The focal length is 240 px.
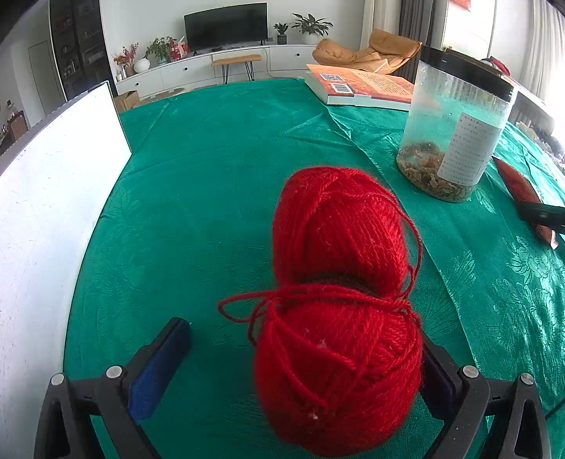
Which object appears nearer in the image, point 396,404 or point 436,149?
point 396,404

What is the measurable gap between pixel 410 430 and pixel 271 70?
9.123ft

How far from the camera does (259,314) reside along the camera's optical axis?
0.367ft

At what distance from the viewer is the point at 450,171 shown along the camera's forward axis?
0.506ft

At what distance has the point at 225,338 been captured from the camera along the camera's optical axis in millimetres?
105

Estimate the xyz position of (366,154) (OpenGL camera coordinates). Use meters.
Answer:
(0.078, 0.072, -0.209)

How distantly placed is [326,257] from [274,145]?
0.167 metres

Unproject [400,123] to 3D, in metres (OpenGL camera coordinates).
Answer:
(0.154, 0.145, -0.269)

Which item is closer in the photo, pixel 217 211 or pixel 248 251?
pixel 248 251

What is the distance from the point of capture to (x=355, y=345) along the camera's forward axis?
0.058m

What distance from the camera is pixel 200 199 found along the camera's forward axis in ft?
0.566

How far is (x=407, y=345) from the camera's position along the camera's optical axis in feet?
0.197

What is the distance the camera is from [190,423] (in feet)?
0.249

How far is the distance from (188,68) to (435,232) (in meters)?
2.797

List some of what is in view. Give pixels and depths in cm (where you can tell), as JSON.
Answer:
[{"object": "white board", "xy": [42, 202]}, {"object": "red yarn ball", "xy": [337, 306], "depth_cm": 6.7}, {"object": "green cloth", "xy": [195, 202], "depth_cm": 17.1}]

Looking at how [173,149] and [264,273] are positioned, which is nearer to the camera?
[264,273]

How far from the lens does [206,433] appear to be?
0.240ft

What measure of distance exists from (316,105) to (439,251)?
9.88 inches
